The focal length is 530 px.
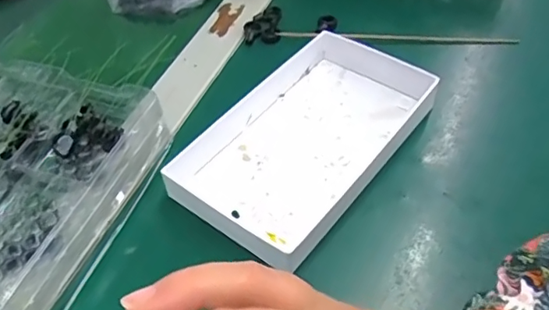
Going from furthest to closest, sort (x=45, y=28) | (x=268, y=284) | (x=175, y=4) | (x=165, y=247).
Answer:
(x=45, y=28) > (x=175, y=4) > (x=165, y=247) > (x=268, y=284)

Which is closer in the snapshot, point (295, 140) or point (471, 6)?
point (295, 140)

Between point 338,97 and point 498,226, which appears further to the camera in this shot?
point 338,97

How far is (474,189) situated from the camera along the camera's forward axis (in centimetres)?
34.0

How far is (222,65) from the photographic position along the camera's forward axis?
1.425 feet

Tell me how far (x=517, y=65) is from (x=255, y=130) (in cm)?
21.3

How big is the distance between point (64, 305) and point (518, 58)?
1.217 feet

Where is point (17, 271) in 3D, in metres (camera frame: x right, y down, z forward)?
(-0.142, 0.064, 0.295)

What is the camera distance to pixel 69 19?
562 mm

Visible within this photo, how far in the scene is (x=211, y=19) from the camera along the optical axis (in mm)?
478

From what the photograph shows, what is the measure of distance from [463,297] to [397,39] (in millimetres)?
225

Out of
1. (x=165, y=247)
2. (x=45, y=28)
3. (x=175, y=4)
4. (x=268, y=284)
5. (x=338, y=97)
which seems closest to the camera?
(x=268, y=284)

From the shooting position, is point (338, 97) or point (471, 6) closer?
point (338, 97)

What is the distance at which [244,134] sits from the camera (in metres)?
0.374

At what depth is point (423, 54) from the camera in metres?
0.432

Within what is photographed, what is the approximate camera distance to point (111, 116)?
0.362 m

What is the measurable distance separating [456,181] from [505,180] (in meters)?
0.032

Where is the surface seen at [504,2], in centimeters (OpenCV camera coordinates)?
(21.2, -14.0, 49.2)

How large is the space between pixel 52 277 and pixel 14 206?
0.054 metres

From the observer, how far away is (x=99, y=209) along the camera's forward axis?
336mm

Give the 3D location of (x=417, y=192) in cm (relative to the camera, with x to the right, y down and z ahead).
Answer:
(9.1, 2.4, 34.1)

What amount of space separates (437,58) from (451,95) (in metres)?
0.041

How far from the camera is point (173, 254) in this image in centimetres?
32.2
